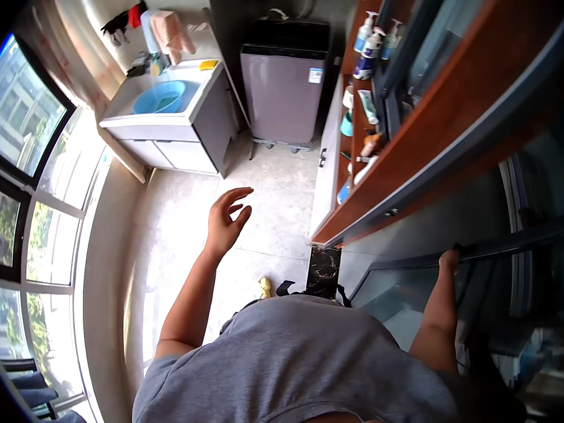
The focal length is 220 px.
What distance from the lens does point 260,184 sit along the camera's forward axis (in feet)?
5.516

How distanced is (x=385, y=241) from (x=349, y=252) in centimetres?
28.7

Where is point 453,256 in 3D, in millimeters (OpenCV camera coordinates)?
(519, 140, 495)

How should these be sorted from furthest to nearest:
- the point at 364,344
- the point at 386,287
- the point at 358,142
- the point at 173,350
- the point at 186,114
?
the point at 386,287, the point at 186,114, the point at 358,142, the point at 173,350, the point at 364,344

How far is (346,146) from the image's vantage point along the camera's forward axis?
860 mm

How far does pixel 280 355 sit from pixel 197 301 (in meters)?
0.214

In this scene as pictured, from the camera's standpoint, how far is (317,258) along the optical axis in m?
1.500

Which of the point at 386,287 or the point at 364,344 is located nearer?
the point at 364,344

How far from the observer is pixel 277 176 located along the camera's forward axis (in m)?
1.681

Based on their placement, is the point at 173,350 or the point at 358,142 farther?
the point at 358,142

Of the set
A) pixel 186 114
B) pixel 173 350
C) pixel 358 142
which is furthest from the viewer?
pixel 186 114

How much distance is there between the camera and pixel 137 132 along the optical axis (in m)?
1.106

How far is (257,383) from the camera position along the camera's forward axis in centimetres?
16.8

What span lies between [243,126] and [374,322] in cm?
182.1

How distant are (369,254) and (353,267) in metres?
0.158

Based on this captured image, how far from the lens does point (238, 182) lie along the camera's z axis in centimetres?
166.1

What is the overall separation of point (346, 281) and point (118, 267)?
170.2 centimetres

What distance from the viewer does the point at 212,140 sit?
125.9cm

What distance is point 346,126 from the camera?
830 mm

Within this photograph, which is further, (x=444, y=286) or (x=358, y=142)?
(x=358, y=142)

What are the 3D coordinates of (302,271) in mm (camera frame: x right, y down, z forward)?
(142, 415, 1458)

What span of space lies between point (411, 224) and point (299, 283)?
945mm

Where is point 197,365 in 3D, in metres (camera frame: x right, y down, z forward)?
(-0.101, 0.176, 0.188)
